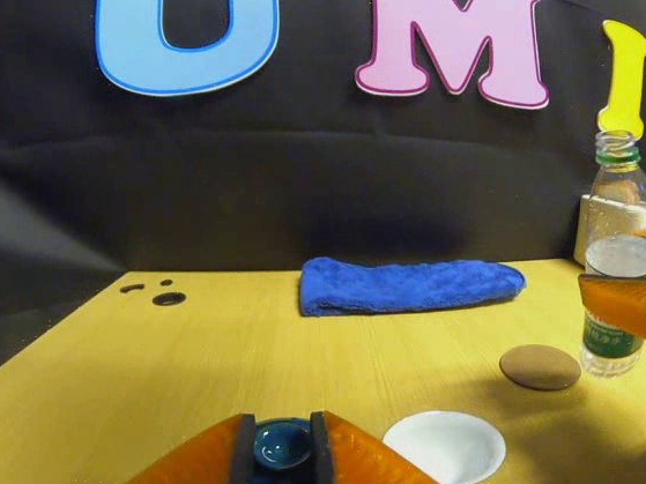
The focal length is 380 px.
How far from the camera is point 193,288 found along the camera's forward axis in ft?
1.96

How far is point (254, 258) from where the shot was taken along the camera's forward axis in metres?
0.64

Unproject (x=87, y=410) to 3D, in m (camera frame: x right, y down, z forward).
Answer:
(-0.211, 0.179, 0.253)

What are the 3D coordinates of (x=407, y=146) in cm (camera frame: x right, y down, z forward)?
(14.0, -17.5, 56.9)

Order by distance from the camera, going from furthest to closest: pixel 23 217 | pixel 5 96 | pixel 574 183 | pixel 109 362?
pixel 574 183 → pixel 23 217 → pixel 5 96 → pixel 109 362

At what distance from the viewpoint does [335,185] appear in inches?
23.21

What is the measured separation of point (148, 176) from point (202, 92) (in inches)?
7.12

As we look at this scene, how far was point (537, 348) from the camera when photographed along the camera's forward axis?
375 millimetres

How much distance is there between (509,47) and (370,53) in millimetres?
256

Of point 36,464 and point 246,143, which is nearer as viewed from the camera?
point 36,464

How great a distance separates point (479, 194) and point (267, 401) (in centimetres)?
51.7

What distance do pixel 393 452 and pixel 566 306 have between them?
0.52 meters

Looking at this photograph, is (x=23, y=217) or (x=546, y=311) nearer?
(x=546, y=311)

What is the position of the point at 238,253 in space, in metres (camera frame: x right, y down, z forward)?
(-0.148, 0.023, 0.634)

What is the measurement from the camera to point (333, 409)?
0.981 ft

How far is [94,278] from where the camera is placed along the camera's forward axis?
2.026 feet

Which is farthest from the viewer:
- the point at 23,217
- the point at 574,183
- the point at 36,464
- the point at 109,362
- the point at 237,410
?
the point at 574,183

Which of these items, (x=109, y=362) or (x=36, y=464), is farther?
(x=109, y=362)

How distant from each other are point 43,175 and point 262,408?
1.899 feet

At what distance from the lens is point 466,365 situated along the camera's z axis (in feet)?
1.19

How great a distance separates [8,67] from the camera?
1.274ft

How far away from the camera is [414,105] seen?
1.774 feet

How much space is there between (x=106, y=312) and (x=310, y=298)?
0.32 meters
